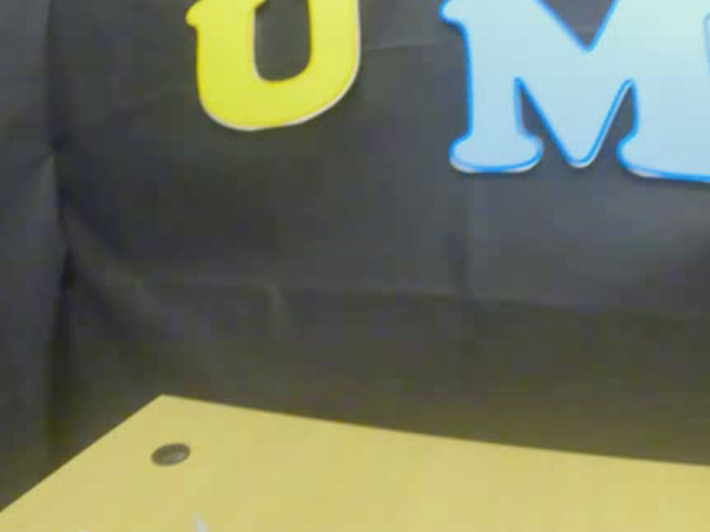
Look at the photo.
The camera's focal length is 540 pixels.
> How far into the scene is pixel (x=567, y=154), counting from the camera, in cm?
58.9 centimetres
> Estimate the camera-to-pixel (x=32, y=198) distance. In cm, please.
93.1 centimetres
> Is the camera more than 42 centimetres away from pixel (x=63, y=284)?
yes
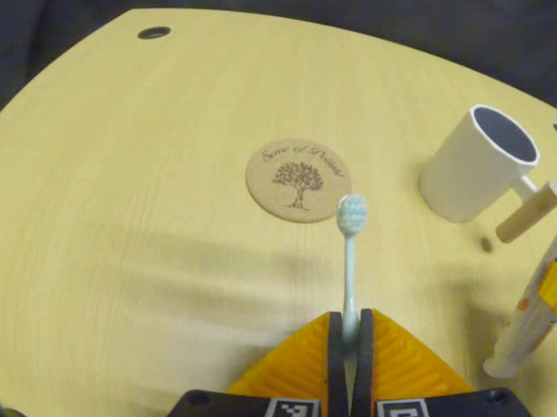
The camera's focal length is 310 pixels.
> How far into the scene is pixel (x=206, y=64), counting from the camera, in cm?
37.3 centimetres
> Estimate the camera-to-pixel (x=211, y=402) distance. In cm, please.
6.8 centimetres
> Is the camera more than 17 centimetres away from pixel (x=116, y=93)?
yes
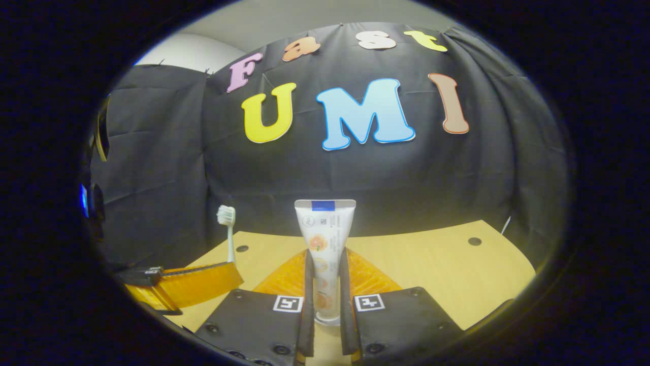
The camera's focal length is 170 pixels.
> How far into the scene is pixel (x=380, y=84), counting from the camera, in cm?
52.0 centimetres
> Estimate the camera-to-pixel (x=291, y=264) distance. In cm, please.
11.4 centimetres
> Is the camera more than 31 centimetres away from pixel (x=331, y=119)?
yes
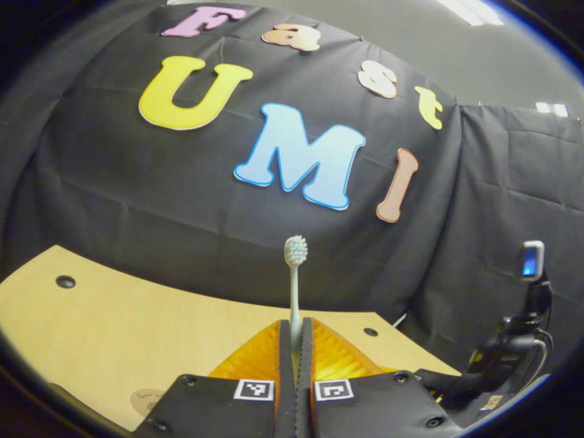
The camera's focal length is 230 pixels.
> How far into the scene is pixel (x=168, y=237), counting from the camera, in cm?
63.9 centimetres
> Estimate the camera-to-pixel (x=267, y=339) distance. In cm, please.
10.6 centimetres
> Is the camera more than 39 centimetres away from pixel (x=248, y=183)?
yes
